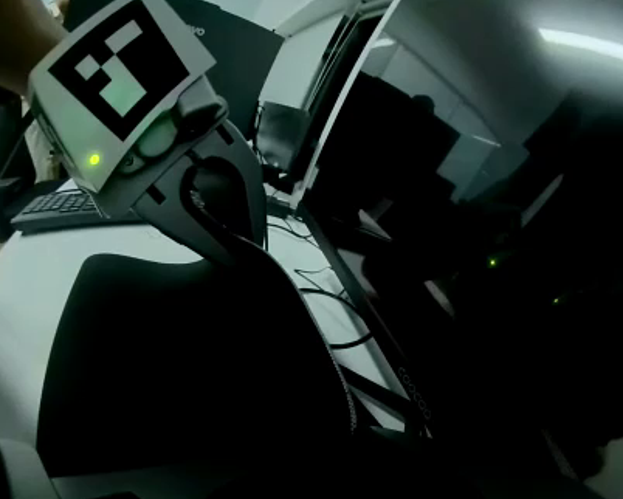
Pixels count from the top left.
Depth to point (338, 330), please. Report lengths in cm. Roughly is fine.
33 cm.

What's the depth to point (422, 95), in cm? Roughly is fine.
18 cm.

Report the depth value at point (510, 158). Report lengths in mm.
111 mm.

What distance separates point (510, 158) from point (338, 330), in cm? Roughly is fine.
30 cm.

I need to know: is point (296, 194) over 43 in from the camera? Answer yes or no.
No.

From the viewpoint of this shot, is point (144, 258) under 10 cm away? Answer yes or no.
No.

